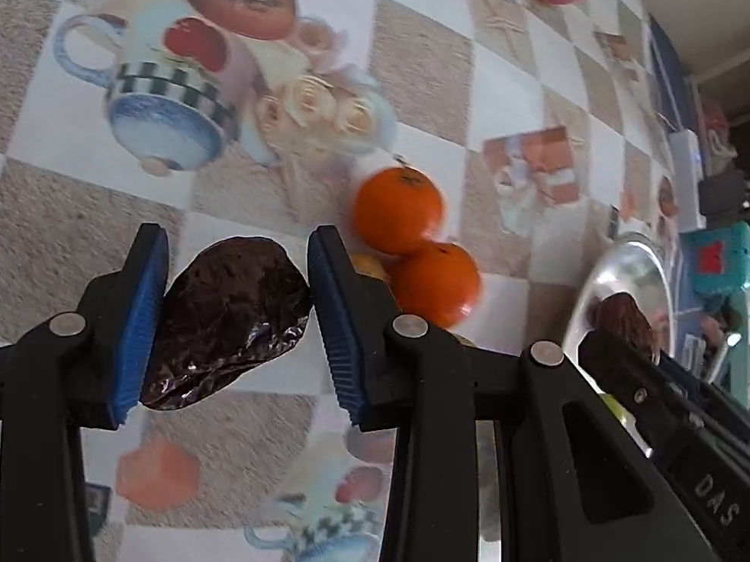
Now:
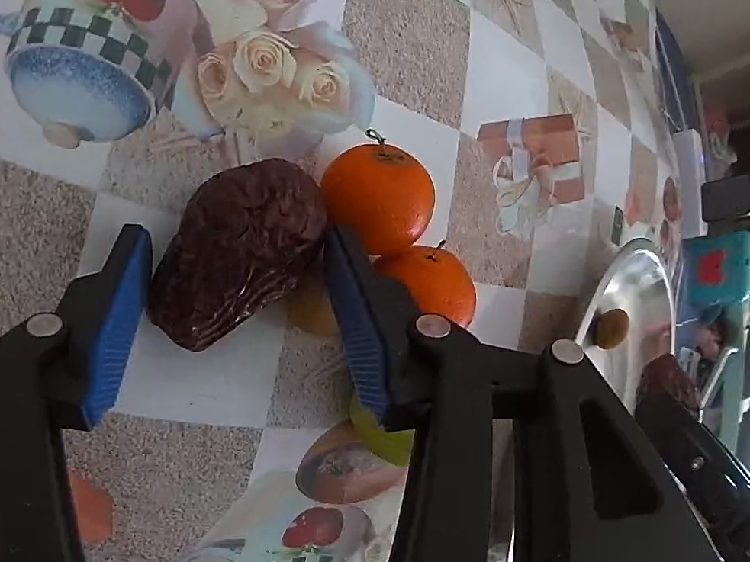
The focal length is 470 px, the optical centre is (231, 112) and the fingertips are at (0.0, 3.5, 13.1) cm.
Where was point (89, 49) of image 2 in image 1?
[172, 96]
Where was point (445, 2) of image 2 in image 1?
[452, 39]
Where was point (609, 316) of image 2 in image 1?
[610, 300]
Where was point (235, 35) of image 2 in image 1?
[284, 79]
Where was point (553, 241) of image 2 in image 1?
[552, 237]
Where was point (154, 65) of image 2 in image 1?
[224, 107]
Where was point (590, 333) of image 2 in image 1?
[586, 319]
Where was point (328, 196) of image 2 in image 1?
[362, 206]
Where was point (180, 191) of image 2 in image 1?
[249, 207]
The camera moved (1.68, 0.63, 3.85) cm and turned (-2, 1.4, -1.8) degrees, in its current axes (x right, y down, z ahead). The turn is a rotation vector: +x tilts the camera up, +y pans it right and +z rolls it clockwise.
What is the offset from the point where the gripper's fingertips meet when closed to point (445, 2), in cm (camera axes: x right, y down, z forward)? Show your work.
Match in image 1: (452, 39)
Lens distortion: too large to triangulate
Depth by eye ≈ 19.8 cm
Right of the camera ≈ 10.0 cm
Down from the camera ≈ -5.1 cm
Offset = (right, down, depth) − fingertips = (10.0, -5.1, 19.8) − (0.0, 3.5, 13.1) = (10.0, -8.6, 6.7) cm
Between the fingers? no
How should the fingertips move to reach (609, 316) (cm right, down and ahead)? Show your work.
Match in image 1: (610, 300)
Lens distortion: too large to triangulate
Depth by eye ≈ 20.3 cm
Right of the camera ≈ 23.8 cm
Down from the camera ≈ 12.9 cm
Offset = (right, down, depth) − fingertips = (23.8, 12.9, 20.3) − (0.0, 3.5, 13.1) = (23.8, 9.4, 7.2) cm
Between the fingers? no
